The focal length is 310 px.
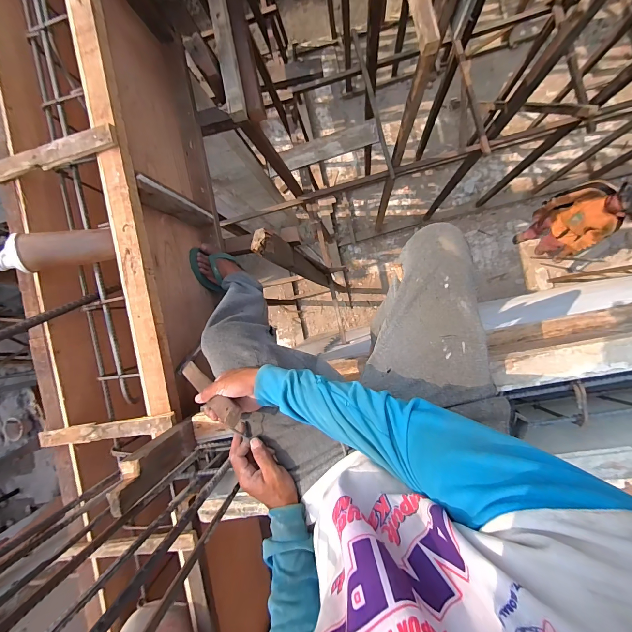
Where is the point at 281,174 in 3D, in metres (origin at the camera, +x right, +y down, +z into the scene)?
(-0.192, -0.784, 1.737)

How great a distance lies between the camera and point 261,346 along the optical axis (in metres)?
0.59

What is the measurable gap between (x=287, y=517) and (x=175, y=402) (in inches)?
14.06

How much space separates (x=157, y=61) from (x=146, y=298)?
2.613 feet

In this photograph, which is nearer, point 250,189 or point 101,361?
point 101,361

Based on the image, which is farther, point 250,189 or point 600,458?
point 250,189

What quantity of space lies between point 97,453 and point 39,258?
1.519 ft

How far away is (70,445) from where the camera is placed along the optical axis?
712 millimetres

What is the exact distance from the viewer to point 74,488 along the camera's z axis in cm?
70.9

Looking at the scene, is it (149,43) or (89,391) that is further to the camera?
(149,43)

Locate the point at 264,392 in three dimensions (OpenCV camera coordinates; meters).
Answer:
(-0.081, 0.121, 0.495)

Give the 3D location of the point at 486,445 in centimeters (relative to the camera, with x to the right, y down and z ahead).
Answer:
(15.7, 12.0, 28.8)

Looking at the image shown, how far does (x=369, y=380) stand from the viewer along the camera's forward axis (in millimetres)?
564

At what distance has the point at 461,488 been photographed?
0.891 ft

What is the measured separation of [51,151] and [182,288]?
15.43 inches

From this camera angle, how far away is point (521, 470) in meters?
0.25

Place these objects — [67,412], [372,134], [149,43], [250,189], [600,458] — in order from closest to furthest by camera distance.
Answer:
[600,458] → [67,412] → [149,43] → [372,134] → [250,189]

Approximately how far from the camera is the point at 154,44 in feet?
3.14

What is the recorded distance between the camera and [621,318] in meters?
0.89

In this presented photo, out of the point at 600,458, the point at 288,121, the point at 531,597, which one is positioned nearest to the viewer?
the point at 531,597

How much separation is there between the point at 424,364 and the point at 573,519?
318 millimetres

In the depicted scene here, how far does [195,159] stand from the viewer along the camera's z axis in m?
1.03

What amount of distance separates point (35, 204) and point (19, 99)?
0.25 m
